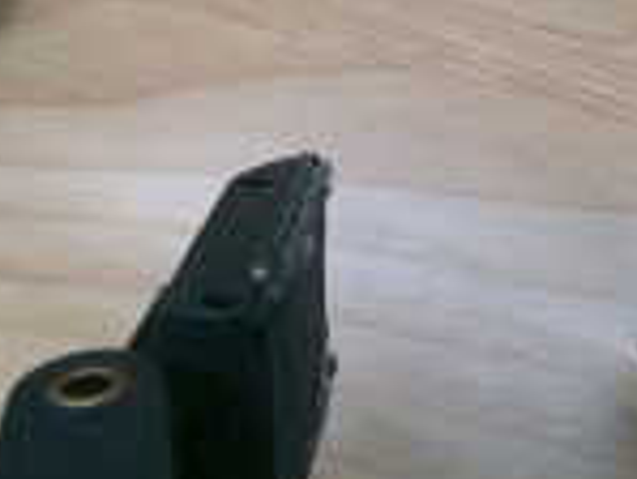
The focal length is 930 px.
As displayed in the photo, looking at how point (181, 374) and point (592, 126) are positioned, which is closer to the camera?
point (181, 374)

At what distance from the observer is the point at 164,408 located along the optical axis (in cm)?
6.8

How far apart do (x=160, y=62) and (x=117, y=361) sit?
0.091 m

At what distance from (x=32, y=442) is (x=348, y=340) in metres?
0.065

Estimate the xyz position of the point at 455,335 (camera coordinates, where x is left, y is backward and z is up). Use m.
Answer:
(-0.019, -0.124, -0.013)

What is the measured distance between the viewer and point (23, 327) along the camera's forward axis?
135mm

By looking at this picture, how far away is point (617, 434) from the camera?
114 millimetres

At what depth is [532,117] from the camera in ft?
0.456

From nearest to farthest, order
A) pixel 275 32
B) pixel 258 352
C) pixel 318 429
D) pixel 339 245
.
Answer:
pixel 258 352 < pixel 318 429 < pixel 339 245 < pixel 275 32

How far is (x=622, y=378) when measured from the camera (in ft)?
0.386

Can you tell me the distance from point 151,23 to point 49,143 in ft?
0.089

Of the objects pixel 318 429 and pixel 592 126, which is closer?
pixel 318 429

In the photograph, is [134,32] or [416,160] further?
[134,32]

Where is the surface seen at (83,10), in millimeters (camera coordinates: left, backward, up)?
(40, -164, 39)

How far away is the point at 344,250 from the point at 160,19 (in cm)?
5.6

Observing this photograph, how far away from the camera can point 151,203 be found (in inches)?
5.58

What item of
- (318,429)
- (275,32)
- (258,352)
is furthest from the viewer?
(275,32)

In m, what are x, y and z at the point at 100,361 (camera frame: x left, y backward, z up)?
(0.016, -0.074, -0.009)

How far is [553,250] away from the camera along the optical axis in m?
0.128

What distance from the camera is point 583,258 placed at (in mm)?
126

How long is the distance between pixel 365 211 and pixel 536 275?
2.6 centimetres

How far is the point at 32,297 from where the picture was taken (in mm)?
137

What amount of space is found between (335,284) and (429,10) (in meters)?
0.052
